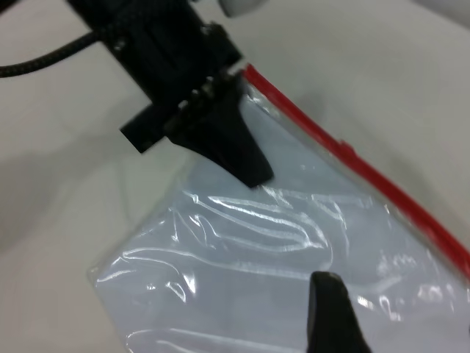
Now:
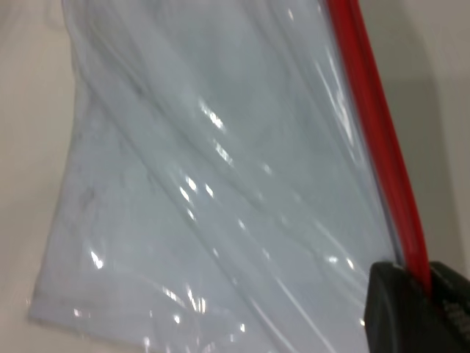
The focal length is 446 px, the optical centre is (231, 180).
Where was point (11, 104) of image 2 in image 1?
[83, 288]
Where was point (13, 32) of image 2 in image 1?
[80, 222]
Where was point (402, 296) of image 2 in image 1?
on the gripper
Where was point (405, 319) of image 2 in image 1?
on the gripper
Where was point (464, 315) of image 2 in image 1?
on the gripper
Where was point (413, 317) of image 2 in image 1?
on the gripper
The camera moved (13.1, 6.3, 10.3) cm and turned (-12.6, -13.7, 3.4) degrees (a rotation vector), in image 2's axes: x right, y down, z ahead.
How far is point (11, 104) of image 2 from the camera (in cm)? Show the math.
Same point in image 1: (83, 288)
Lens distortion: small
Corrected for the turn = (83, 288) rotated by (12.6, 13.7, -3.4) degrees = (201, 190)
Disparity in x = 201 - 11 = 190 px
Pixels from centre = 201 - 231 = -30 px
Depth = (focal length · move right - pixels from centre · move ahead) / disparity = (446 · 13.1 - (-30) · 10.3) / 190 = (5842.6 - (-309)) / 190 = 6151.6 / 190 = 32.4 cm
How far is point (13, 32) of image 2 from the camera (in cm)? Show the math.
Same point in image 1: (80, 222)
Lens distortion: small
Corrected for the turn = (80, 222) rotated by (12.6, 13.7, -3.4) degrees = (192, 129)
Disparity in x = 192 - 13 = 179 px
Pixels from centre = 192 - 231 = -39 px
Depth = (focal length · move right - pixels from centre · move ahead) / disparity = (446 · 13.1 - (-39) · 10.3) / 179 = (5842.6 - (-401.7)) / 179 = 6244.3 / 179 = 34.9 cm
